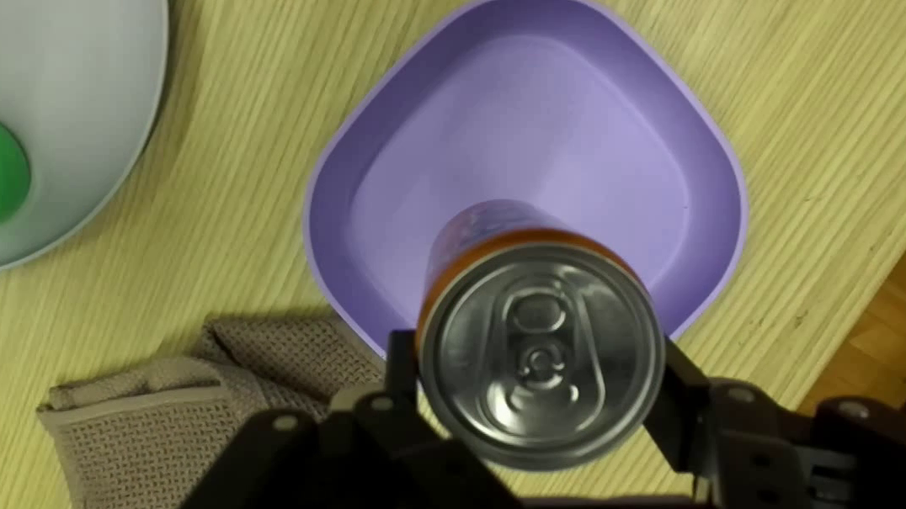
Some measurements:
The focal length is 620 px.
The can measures 0.057 meters across.
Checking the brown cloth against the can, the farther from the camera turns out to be the brown cloth.
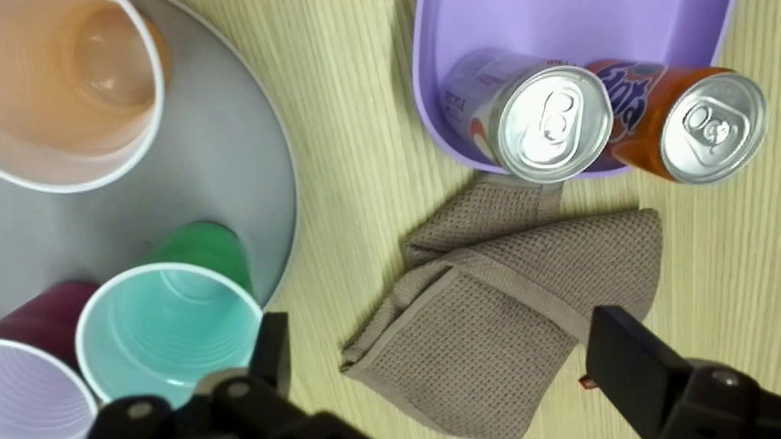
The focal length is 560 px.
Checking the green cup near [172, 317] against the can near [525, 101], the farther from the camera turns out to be the green cup.
